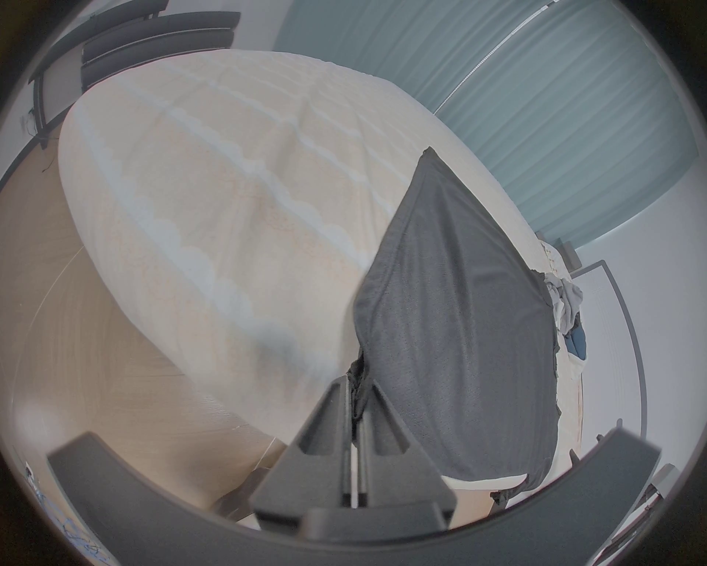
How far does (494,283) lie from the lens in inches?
9.16

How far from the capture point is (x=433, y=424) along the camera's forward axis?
0.354 feet

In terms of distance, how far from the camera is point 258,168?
0.11 metres

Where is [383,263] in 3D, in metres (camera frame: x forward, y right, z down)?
(0.139, 0.023, -0.015)

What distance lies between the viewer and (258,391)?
80 mm

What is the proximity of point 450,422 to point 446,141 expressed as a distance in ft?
2.52

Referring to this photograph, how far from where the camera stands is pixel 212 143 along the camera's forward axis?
0.10 m

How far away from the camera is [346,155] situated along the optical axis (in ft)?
0.56

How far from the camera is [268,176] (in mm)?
116

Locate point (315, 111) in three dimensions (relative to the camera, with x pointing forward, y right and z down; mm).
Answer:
(183, -46, -211)

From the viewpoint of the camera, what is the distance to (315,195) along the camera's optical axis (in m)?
0.13

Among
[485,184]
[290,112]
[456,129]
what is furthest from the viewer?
[456,129]

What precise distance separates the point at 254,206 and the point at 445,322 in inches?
6.42

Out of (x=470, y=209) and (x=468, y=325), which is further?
(x=470, y=209)

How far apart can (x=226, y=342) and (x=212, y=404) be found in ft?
0.11

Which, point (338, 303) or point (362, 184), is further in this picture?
point (362, 184)

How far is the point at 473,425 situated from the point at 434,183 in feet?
0.97

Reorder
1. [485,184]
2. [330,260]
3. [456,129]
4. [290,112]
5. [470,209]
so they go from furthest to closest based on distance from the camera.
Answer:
[456,129] > [485,184] > [470,209] > [290,112] > [330,260]

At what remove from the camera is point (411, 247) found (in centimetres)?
16.4

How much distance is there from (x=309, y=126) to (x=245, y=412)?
246 millimetres

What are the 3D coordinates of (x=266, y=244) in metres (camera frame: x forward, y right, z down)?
(0.100, -0.049, -0.022)

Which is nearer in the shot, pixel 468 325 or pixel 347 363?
pixel 347 363

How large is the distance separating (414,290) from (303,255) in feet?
0.29
